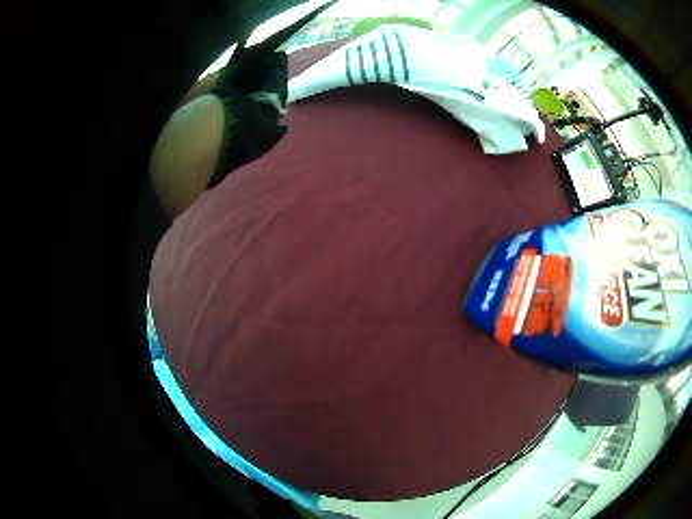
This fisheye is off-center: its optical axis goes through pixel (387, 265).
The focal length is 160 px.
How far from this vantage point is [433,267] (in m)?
0.104
